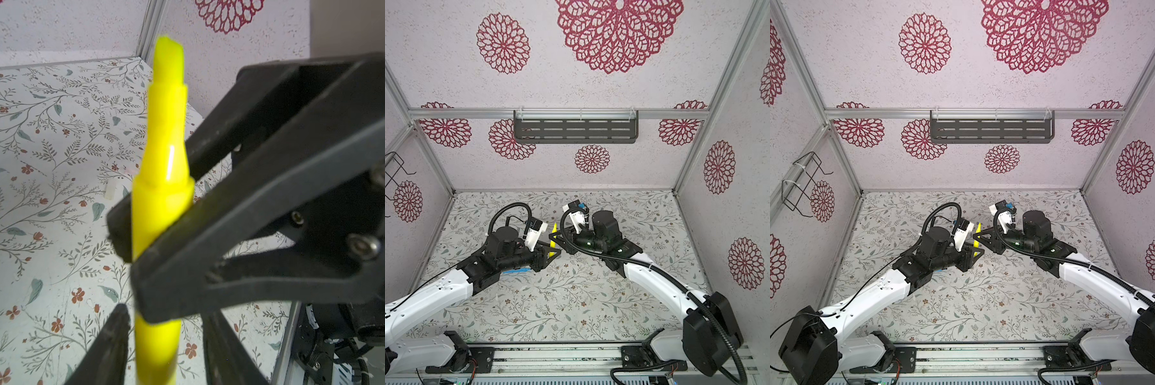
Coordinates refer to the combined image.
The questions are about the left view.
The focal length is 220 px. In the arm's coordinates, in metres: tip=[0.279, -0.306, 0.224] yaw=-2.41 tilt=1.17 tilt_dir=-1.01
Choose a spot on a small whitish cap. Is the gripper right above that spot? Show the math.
Small whitish cap: at (112, 192)
Going straight down, the gripper lands at: (95, 353)
Error right in the picture ≈ -0.015 m (measured in the arm's xy plane; from this camera angle, the point appears right of the landing spot)
Error up in the picture ≈ 0.217 m
Picture right, in the arm's axes = (cos(yaw), sin(yaw)) = (cos(-2.41), sin(-2.41)) = (-0.744, -0.668)
Picture up, in the arm's axes = (-sin(yaw), cos(yaw)) = (0.668, -0.744)
Move = error right × picture right + error up × picture up = -0.015 × (-0.744, -0.668) + 0.217 × (0.668, -0.744) = (0.156, -0.151) m
New position = tip + move = (0.279, -0.306) + (0.156, -0.151) = (0.435, -0.457) m
Length of the move = √(0.156² + (-0.151)²) = 0.217 m
Lined up (within 0.02 m)? 0.217 ≥ 0.02, so no
